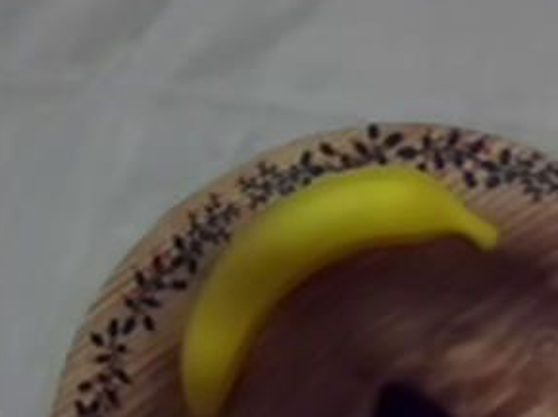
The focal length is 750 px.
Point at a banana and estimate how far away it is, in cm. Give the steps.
Position in the image: (370, 206)
Endpoints: (181, 346), (443, 188)
Apparent size = sqrt((443 - 181)^2 + (346 - 188)^2) = 306 px
True size ≈ 12.6 cm
Distance = focal length * true size / apparent size = 750 * 12.6 / 306 = 30.9 cm
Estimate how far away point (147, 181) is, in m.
0.368
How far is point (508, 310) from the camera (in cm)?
29.7
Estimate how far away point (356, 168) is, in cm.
32.6
